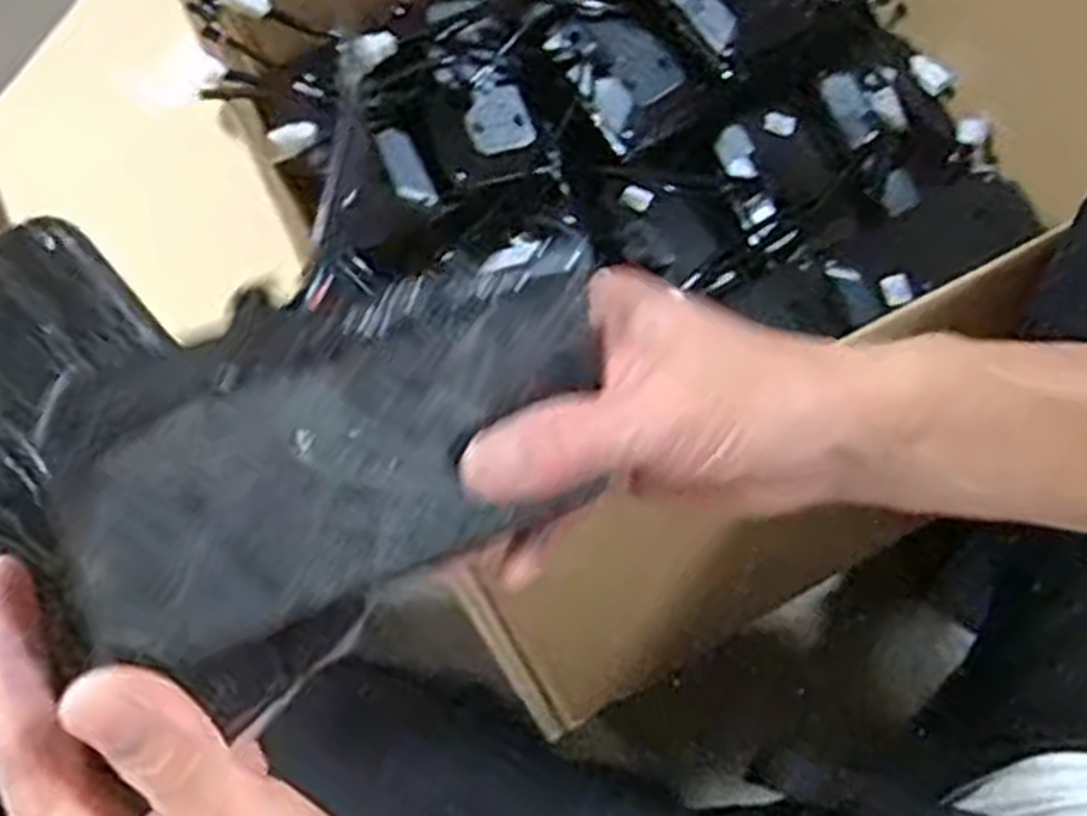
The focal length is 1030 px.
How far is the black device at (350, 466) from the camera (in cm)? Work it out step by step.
Edge pixels: (54, 546), (599, 354)
Physical size: about 16.9 cm
Apparent size = sqrt((599 - 54)^2 + (546 - 354)^2) = 578 px
Distance = focal length * physical size / apparent size = 1030 * 16.9 / 578 = 30.1 cm
